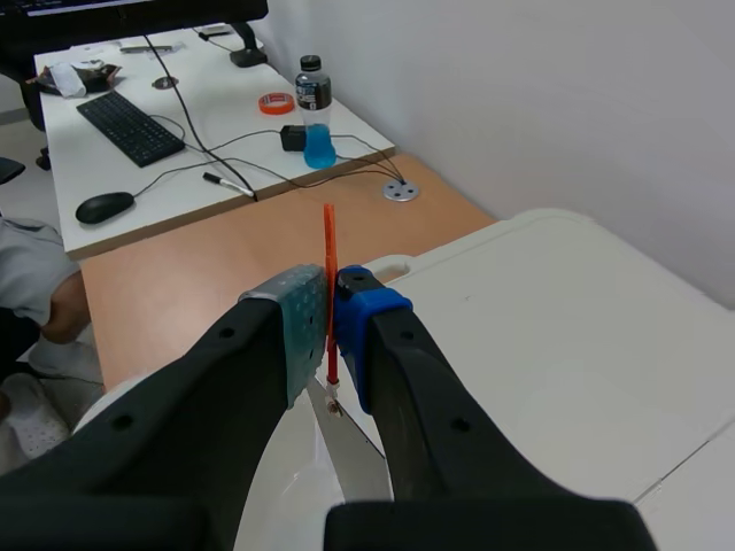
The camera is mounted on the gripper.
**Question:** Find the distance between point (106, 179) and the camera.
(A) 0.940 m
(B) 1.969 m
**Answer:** (A) 0.940 m

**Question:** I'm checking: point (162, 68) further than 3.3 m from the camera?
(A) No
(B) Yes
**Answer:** (A) No

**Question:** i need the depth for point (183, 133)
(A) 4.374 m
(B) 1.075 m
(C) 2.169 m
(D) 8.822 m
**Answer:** (B) 1.075 m

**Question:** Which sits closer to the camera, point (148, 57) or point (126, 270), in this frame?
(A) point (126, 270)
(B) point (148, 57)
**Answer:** (A) point (126, 270)

